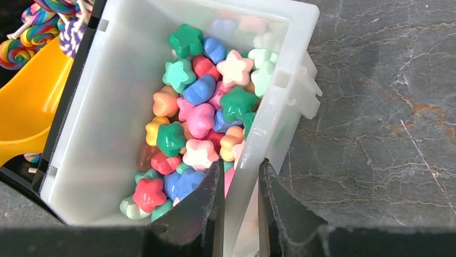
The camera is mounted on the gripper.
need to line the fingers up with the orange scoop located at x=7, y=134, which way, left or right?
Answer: Left.
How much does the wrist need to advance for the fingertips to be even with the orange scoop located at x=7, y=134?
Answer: 5.4 cm.
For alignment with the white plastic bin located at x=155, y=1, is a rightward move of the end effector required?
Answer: No.
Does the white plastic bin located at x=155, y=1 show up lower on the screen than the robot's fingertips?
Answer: No.
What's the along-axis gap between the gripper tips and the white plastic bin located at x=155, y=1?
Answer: 9.6 cm.
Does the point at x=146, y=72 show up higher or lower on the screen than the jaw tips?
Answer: Higher.
